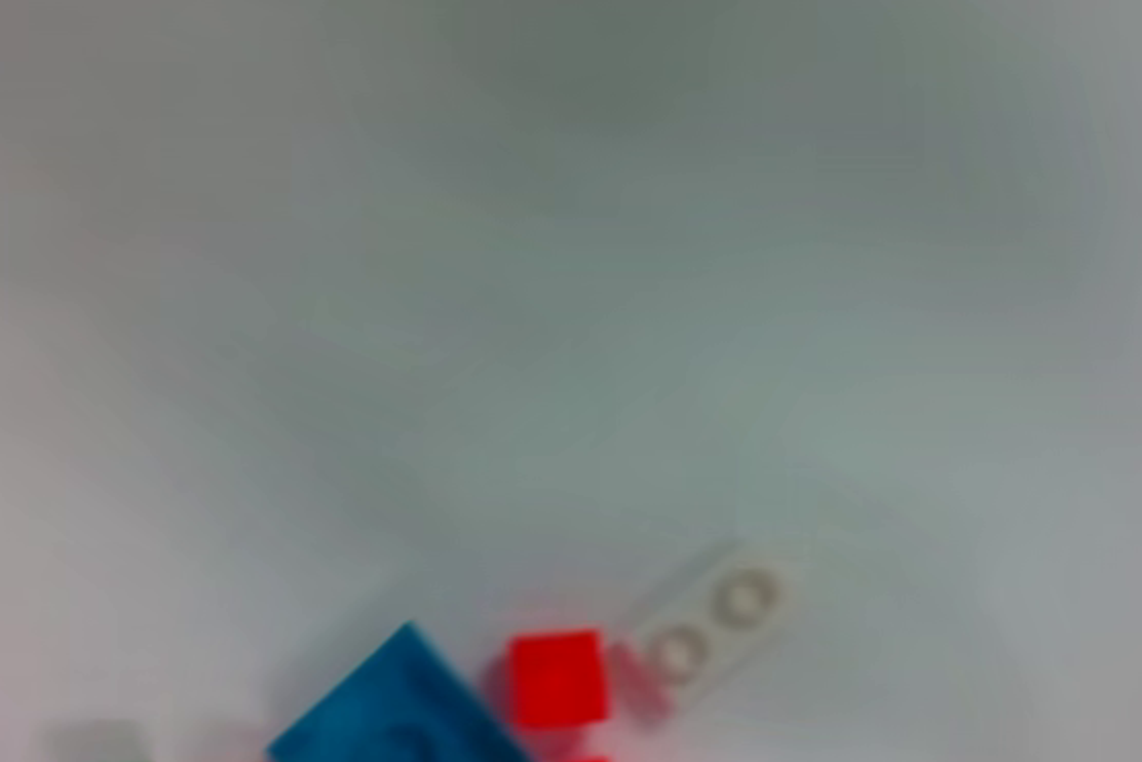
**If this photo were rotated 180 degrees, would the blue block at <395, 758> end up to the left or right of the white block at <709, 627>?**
Right

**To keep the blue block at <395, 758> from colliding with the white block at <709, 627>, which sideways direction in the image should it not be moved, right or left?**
Right

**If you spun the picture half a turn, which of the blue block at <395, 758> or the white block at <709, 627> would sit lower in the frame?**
The white block

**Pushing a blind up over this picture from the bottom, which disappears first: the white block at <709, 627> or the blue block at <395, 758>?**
The blue block

